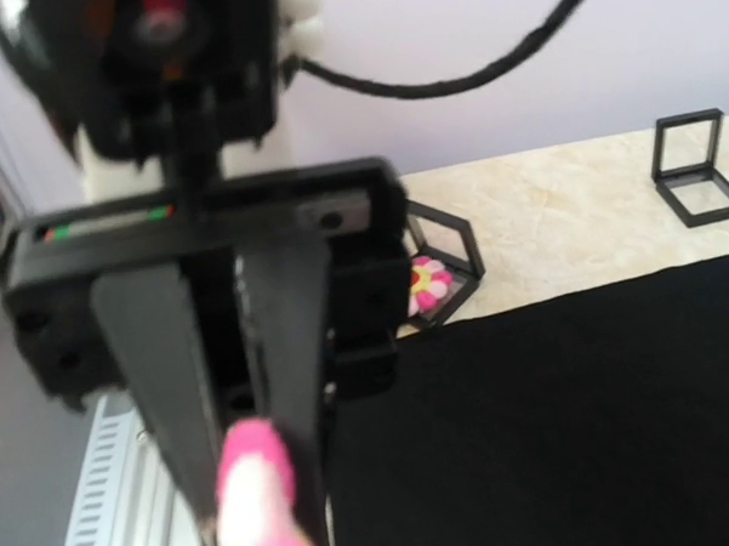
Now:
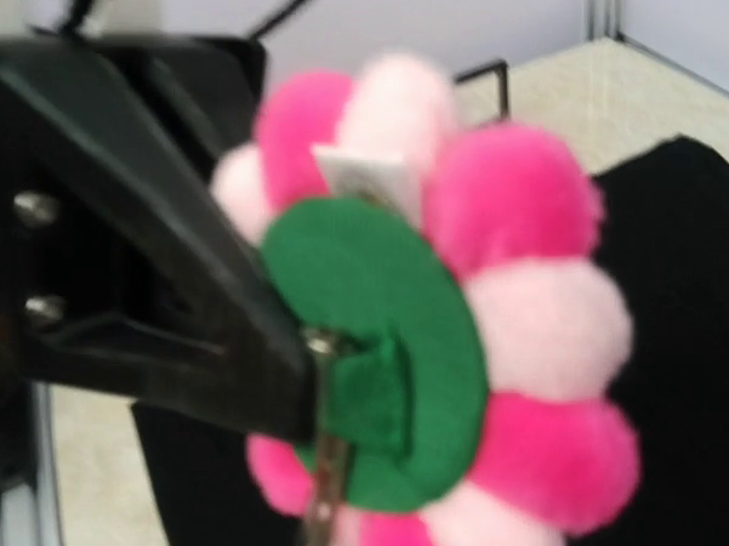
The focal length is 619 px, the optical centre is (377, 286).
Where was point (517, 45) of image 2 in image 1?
out of view
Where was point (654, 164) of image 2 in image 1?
out of view
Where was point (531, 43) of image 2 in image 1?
out of view
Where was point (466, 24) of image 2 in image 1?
[690, 65]
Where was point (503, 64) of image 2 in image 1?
[721, 116]
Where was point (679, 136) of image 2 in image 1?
out of view
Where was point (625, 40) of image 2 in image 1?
out of view
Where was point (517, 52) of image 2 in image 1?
out of view
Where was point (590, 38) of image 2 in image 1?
out of view
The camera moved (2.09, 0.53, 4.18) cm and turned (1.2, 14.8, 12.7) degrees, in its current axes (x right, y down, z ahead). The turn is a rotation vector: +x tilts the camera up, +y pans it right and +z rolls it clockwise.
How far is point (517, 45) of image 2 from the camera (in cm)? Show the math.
Match in image 1: out of view, so can't triangulate
Depth ≈ 73.3 cm
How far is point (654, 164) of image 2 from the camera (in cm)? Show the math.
Match in image 1: out of view, so can't triangulate
Depth ≈ 51.8 cm
